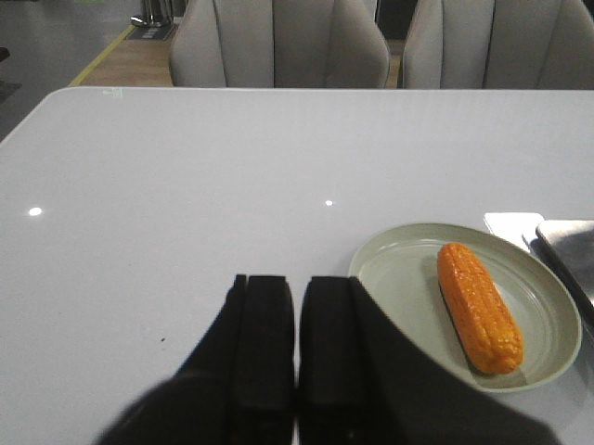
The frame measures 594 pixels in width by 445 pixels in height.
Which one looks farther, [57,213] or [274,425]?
[57,213]

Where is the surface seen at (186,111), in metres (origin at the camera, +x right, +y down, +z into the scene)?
(-0.188, -0.152, 0.766)

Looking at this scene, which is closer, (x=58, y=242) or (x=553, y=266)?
(x=553, y=266)

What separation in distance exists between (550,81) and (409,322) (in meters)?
0.952

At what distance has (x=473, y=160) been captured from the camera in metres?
0.656

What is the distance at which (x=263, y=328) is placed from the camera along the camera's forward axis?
9.0 centimetres

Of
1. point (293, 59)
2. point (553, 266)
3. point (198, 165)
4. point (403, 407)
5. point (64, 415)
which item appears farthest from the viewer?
point (293, 59)

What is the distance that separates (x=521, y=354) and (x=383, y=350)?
12.51 inches

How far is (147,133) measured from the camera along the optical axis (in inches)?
27.64

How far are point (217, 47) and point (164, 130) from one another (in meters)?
0.408

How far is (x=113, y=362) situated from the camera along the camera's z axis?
37.6 centimetres

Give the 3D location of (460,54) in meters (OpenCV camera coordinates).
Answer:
(0.399, -0.361, 1.120)

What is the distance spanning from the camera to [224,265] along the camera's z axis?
18.53 inches

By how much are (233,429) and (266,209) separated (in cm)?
48.2

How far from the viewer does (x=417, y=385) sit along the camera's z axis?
0.230 feet

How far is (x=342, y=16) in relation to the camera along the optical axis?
104.2 centimetres

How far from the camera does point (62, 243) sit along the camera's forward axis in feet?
1.615

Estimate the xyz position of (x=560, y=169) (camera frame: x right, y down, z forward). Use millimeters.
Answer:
(367, -46, 642)

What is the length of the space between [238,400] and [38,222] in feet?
1.741

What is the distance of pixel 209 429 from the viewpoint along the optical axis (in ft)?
0.201

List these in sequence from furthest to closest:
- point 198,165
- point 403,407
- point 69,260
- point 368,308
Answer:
point 198,165 → point 69,260 → point 368,308 → point 403,407

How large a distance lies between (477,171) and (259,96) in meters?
0.401
